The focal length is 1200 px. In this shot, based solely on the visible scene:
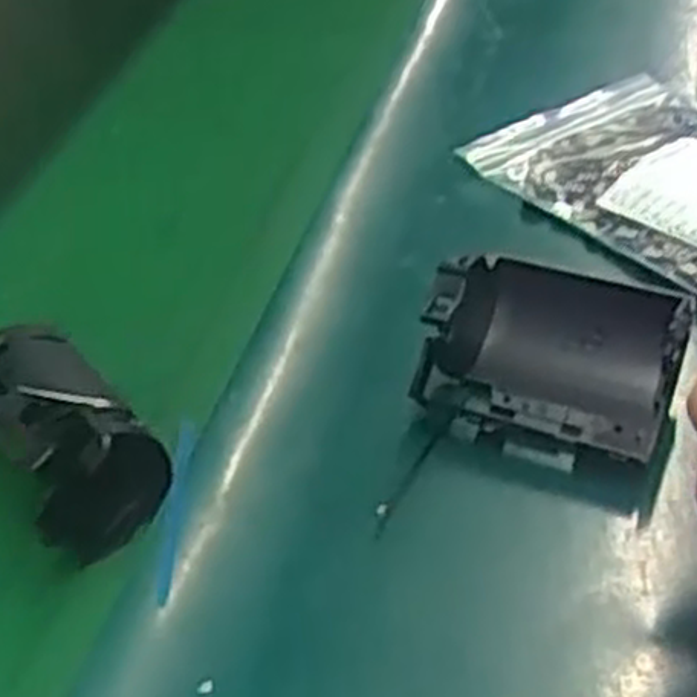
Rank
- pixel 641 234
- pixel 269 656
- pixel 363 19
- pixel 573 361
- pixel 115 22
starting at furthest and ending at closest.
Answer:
1. pixel 115 22
2. pixel 363 19
3. pixel 641 234
4. pixel 573 361
5. pixel 269 656

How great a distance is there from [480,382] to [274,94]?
25.4 centimetres

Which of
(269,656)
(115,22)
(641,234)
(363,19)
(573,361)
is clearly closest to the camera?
(269,656)

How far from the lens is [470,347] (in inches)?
14.63

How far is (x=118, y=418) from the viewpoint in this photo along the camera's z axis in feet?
1.090

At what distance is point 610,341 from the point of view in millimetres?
370

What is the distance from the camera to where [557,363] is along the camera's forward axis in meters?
0.367

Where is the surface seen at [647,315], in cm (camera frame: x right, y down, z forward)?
(9.2, -1.0, 37.3)

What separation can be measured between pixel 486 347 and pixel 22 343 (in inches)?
5.54

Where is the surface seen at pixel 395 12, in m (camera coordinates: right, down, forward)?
(0.023, -0.166, 0.608)

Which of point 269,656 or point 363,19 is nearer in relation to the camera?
point 269,656

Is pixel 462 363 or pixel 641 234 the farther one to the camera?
pixel 641 234

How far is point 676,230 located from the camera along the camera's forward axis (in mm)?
404

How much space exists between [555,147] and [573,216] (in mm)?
41

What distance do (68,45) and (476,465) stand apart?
0.516 meters

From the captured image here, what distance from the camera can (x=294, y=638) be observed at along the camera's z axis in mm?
302

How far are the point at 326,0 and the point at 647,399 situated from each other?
1.152 ft

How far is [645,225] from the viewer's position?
0.411 m

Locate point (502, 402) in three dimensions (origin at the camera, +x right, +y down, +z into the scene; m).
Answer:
(0.045, 0.016, 0.353)

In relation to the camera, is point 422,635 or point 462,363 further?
point 462,363

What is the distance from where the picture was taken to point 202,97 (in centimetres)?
56.5

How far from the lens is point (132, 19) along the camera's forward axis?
0.799 metres

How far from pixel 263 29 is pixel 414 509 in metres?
0.344
